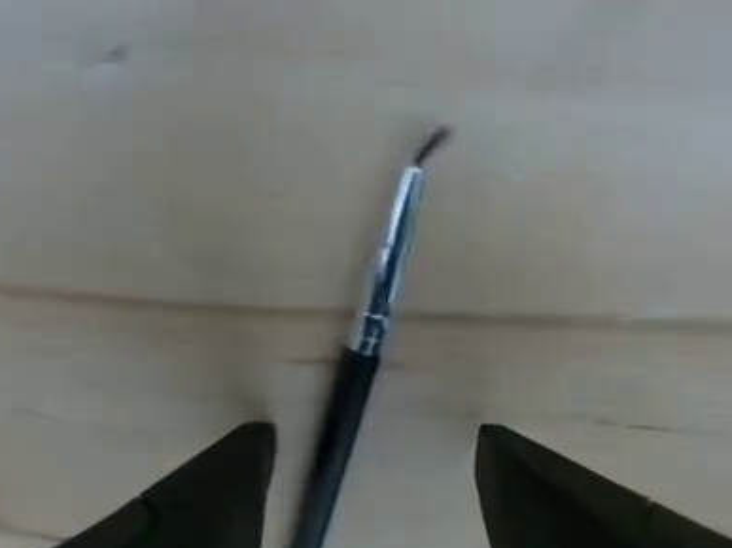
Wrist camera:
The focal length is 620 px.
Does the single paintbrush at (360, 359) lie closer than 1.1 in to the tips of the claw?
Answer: yes
